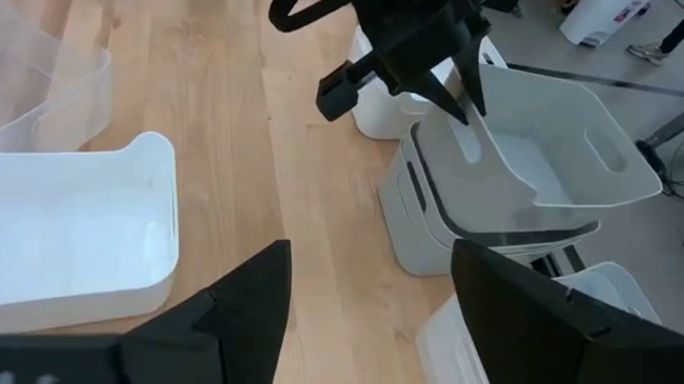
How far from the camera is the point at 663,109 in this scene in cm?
285.6

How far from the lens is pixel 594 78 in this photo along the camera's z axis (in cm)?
280.2

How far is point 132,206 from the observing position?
36.1 cm

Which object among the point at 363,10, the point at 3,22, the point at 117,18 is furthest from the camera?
the point at 117,18

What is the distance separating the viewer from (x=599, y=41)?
3.032m

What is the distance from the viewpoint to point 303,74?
0.541 metres

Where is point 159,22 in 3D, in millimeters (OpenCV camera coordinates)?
(-241, -224, 507)

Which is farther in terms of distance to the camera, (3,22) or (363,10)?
(3,22)

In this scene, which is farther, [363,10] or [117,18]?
[117,18]

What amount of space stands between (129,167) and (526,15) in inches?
133.75

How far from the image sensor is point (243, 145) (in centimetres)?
44.3

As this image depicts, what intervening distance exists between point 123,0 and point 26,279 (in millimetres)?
387

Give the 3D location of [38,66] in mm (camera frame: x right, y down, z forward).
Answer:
(-330, -137, 412)

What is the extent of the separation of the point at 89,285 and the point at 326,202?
0.235 metres

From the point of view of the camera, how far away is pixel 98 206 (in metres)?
0.351

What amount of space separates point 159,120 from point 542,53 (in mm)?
2960

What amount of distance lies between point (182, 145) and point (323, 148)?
0.527ft

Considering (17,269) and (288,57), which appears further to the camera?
(288,57)

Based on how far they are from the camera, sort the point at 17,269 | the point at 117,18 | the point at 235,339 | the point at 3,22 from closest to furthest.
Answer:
the point at 235,339
the point at 17,269
the point at 3,22
the point at 117,18

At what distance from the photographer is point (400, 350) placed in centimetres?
37.1

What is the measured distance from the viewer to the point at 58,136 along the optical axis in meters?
0.371

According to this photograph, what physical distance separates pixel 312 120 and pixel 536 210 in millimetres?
289

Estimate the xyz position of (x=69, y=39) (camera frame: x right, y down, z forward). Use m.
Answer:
(-0.318, -0.179, 0.445)
